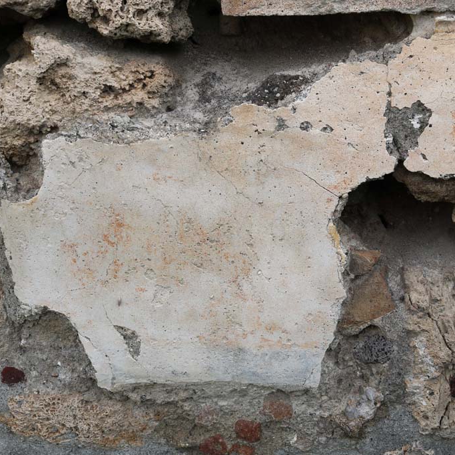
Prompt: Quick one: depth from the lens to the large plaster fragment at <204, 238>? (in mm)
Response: 1053 mm

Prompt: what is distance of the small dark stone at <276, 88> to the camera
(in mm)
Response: 1037 mm

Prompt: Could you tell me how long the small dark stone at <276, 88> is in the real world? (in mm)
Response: 72 mm

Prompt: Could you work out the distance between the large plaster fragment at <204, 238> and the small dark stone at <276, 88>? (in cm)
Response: 18.8 cm

